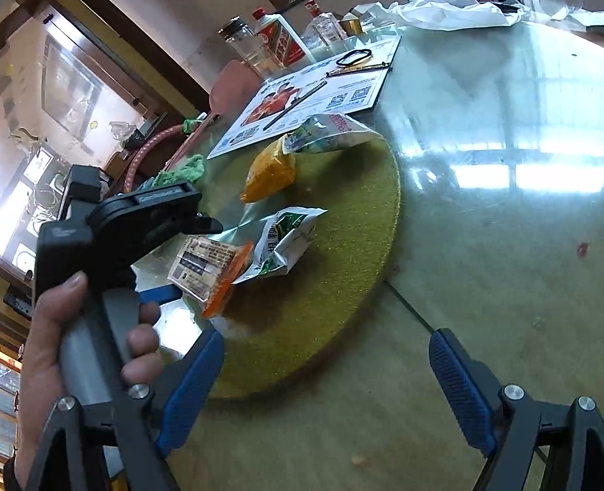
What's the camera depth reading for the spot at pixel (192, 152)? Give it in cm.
58.6
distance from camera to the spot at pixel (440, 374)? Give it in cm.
9.4
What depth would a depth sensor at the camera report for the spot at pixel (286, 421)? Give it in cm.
17.7
